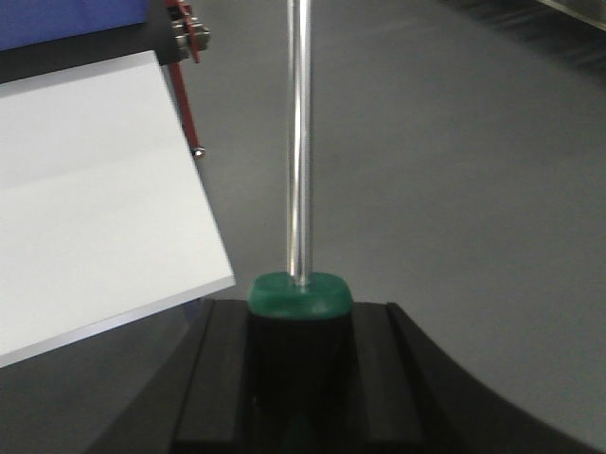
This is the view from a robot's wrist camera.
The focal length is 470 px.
| point x=264, y=307-point x=257, y=183 closer to camera | Point x=264, y=307. |
| point x=94, y=266 camera depth | 0.6 metres. |
| point-to-point distance point x=254, y=240–point x=414, y=60 | 1.5 metres. |
